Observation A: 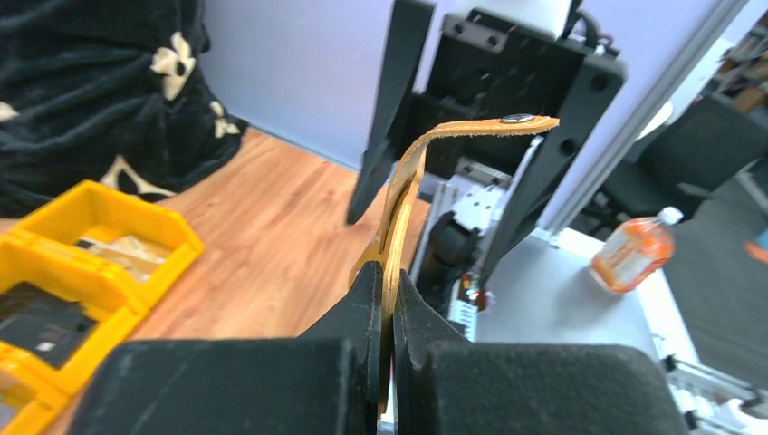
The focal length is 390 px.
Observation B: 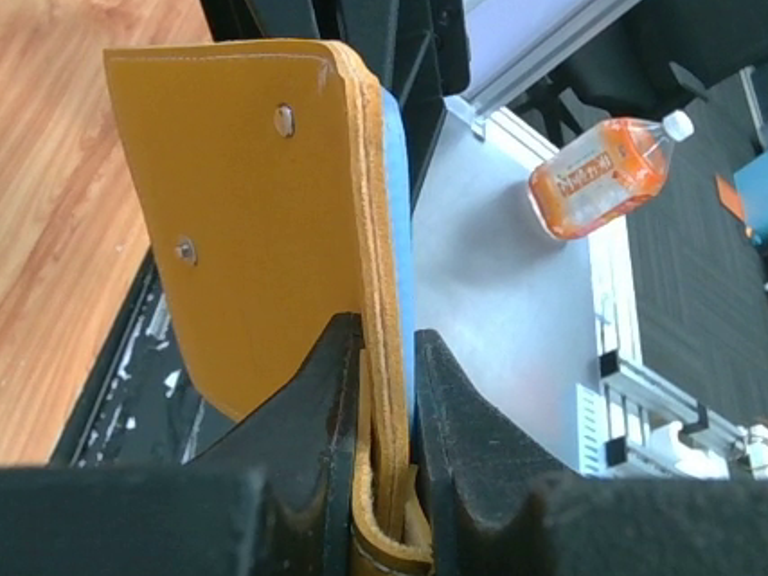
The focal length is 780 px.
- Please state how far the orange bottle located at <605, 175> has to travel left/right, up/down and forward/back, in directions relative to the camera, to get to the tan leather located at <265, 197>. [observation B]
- left 27.0cm, down 4.5cm, back 72.4cm
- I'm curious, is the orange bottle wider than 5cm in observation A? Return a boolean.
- true
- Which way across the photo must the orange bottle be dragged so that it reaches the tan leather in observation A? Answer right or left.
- left
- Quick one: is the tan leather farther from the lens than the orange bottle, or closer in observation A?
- closer
